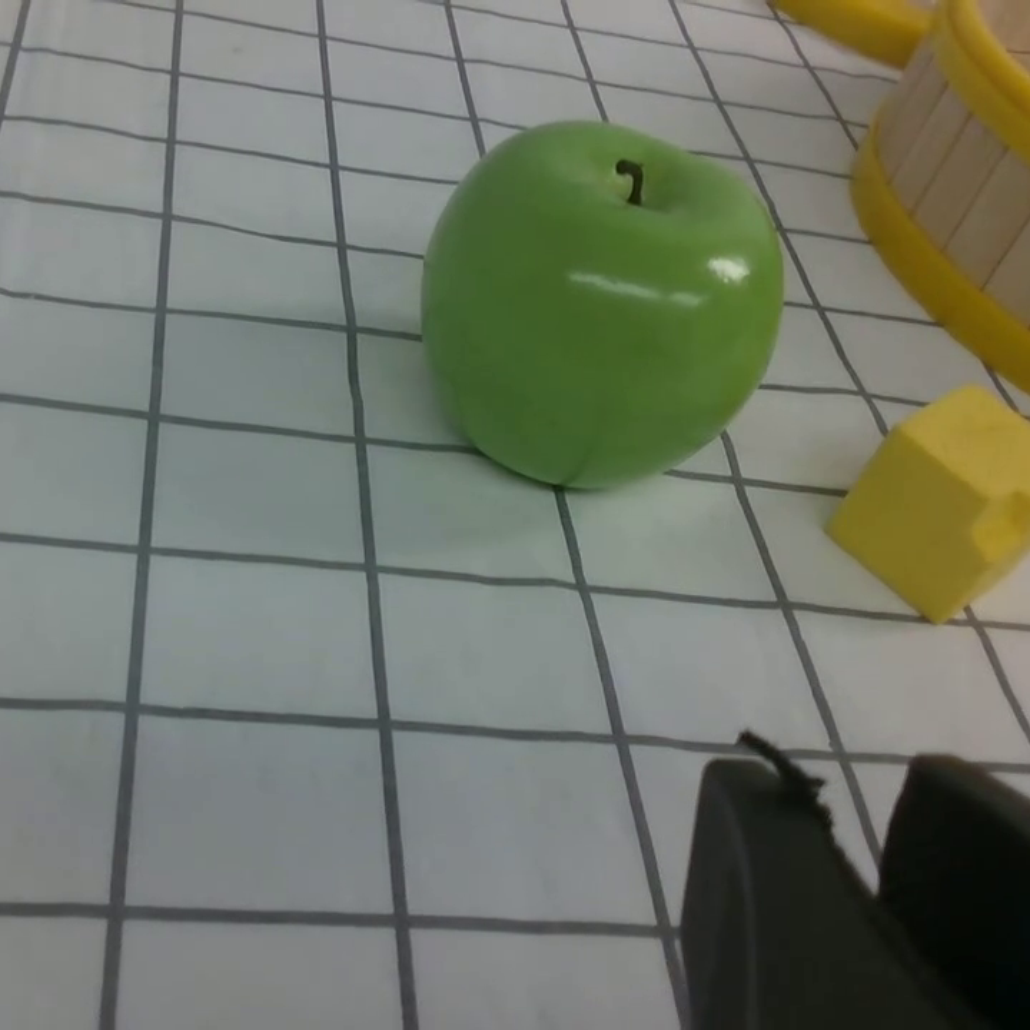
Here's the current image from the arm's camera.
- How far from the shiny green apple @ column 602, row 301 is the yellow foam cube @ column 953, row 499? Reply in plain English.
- Close to 9.4 cm.
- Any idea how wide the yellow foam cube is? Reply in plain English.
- Approximately 4.0 cm.
